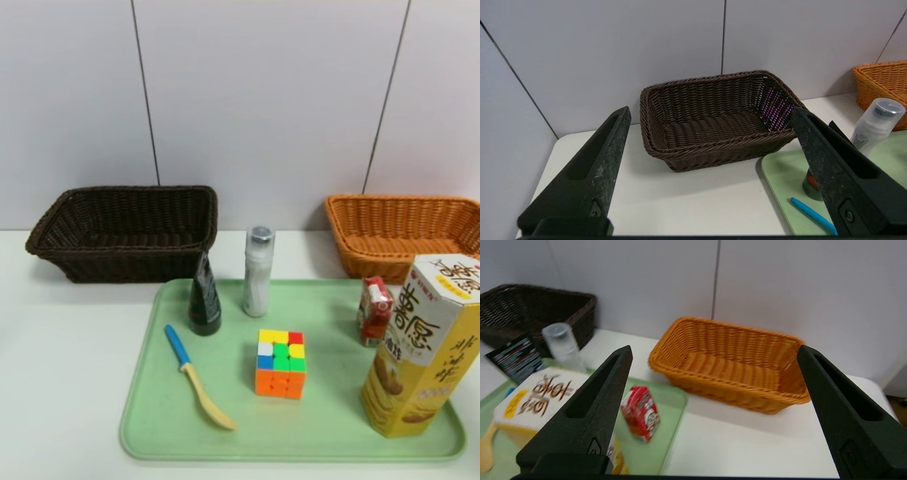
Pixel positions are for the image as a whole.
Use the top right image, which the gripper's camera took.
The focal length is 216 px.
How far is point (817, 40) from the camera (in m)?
0.47
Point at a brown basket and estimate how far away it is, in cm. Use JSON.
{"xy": [713, 116], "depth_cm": 51.9}
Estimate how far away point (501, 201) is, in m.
0.34
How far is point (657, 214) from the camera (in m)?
0.36
